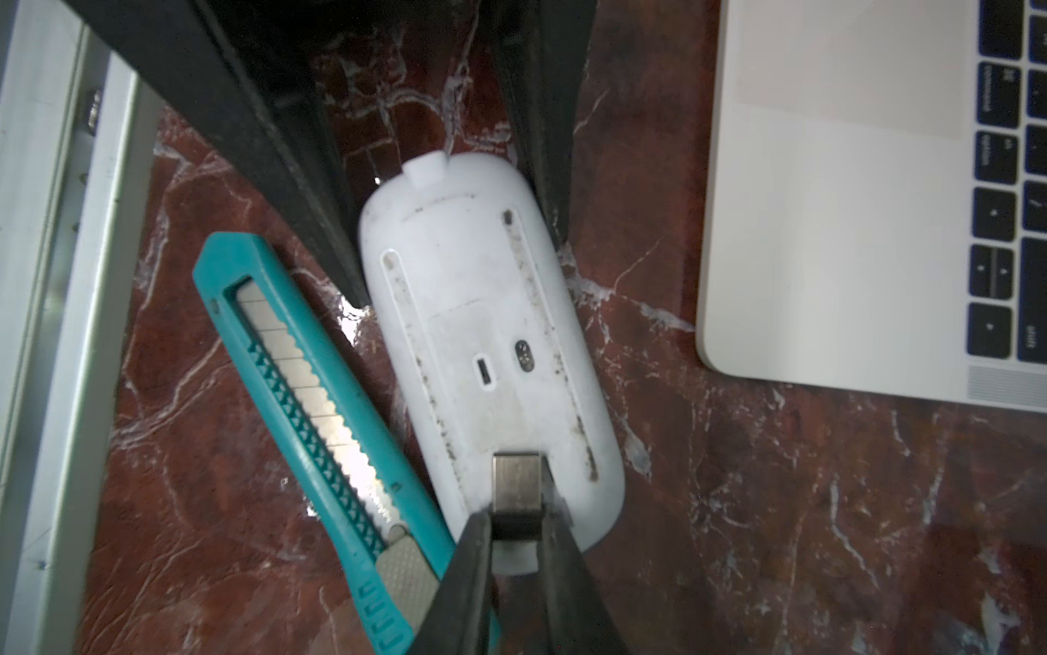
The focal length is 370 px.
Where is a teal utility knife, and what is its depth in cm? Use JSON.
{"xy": [354, 474], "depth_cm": 11.2}
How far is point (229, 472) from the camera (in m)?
0.117
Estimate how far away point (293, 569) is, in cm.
11.7
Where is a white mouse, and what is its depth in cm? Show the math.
Location: (477, 319)
Edges: (401, 387), (579, 327)
Size in the image = √((579 − 401)² + (387 − 327)²) = 188 px
Real size ≈ 5.1 cm
Distance from the camera = focal length × real size ÷ size in the image = 370 × 5.1 ÷ 188 = 10.0 cm
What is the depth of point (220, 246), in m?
0.111
